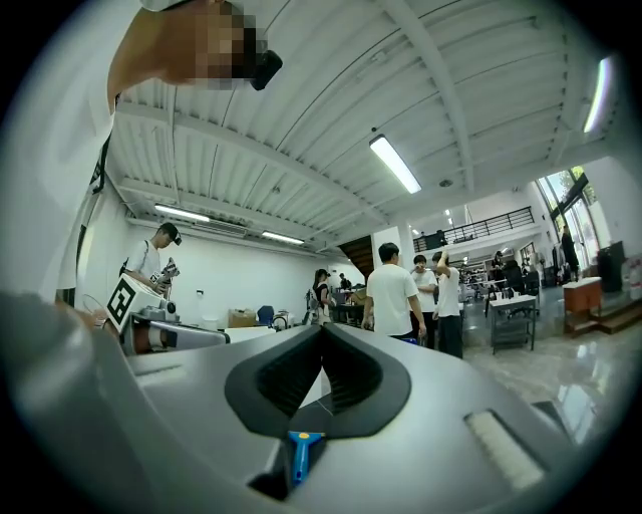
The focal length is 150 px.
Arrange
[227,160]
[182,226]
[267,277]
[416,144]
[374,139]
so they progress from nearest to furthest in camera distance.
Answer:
[374,139] → [416,144] → [227,160] → [182,226] → [267,277]

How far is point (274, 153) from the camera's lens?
171.6 centimetres

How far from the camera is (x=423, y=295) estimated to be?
1980mm

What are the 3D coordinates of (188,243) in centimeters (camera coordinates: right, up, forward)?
(-390.9, 26.3, 356.6)

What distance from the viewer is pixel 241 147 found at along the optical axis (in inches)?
56.91

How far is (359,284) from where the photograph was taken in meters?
5.008

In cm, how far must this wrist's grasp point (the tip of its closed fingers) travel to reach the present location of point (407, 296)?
155.8

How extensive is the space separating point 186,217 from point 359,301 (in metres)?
5.007

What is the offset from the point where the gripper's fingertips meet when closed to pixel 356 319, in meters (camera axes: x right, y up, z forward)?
(0.887, -1.677, 3.555)

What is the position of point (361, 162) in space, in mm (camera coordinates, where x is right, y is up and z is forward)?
(568, 1308, 1971)

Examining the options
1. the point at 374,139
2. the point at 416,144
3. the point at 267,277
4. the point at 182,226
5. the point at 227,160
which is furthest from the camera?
the point at 267,277

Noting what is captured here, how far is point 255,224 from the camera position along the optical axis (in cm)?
391.2

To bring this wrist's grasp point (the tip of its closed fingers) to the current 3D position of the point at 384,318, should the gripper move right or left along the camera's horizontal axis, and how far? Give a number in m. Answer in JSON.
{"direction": "right", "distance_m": 0.638}

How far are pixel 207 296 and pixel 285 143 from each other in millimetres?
4314

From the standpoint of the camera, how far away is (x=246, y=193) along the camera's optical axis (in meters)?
2.612

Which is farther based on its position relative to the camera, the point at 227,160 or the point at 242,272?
the point at 242,272

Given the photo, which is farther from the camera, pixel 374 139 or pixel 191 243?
pixel 191 243

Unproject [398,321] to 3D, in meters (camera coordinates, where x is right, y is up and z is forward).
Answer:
(0.746, -0.677, 1.316)

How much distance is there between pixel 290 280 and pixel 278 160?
13.675 ft

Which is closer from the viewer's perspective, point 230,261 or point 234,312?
point 234,312

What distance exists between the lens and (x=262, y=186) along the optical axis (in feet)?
8.040

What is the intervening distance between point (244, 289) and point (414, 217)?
497.9 centimetres

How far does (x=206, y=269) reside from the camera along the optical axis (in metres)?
3.760

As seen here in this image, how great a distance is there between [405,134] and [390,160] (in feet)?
1.485

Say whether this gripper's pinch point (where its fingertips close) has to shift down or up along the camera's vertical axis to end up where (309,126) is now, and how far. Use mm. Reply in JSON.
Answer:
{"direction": "up", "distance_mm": 1493}

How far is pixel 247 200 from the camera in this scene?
9.302 ft

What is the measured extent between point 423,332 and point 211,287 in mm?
4886
